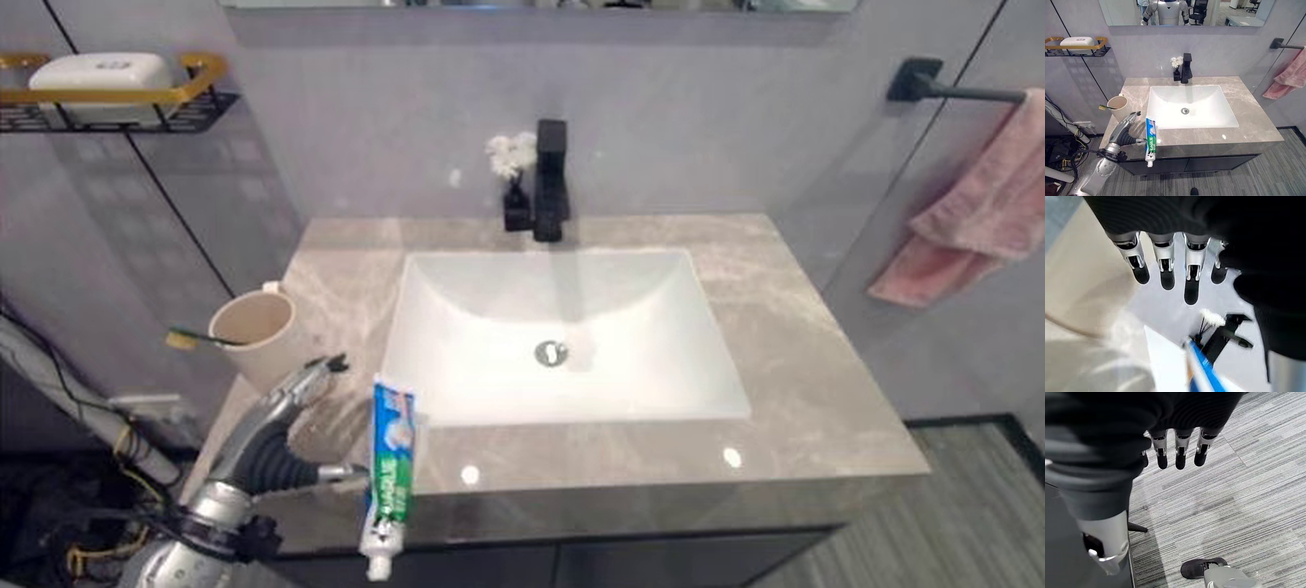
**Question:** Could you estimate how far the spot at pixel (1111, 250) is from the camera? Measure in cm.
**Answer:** Looks like 16.6 centimeters.

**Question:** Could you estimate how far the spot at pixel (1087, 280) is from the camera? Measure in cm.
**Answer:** Looks like 16.1 centimeters.

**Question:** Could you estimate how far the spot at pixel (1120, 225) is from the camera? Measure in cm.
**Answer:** Looks like 8.3 centimeters.

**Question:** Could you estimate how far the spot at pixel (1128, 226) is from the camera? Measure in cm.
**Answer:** Looks like 8.3 centimeters.

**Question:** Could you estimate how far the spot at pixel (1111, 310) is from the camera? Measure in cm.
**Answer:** Looks like 17.1 centimeters.

